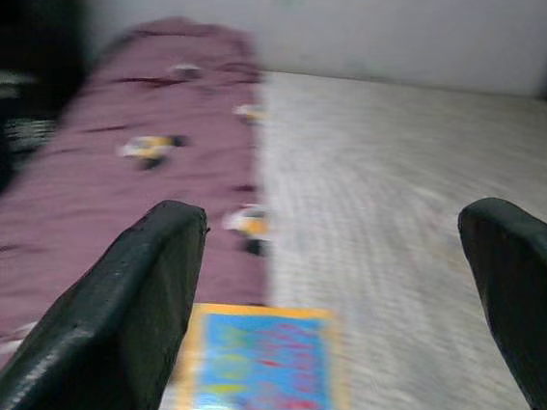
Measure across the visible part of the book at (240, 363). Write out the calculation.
True size ~ 18.4 cm
Endpoints: (180, 363), (336, 363)
Size in pixels = 336 - 180 = 156 px
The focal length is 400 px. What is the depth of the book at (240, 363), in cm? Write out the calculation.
Distance = focal length * true size / size in pixels = 400 * 18.4 / 156 = 47.2 cm
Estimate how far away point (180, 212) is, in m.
0.090
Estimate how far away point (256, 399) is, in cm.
43.5
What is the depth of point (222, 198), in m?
0.727
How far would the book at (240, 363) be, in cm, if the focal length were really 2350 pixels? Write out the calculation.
Distance = focal length * true size / size in pixels = 2350 * 18.4 / 156 = 277.2 cm
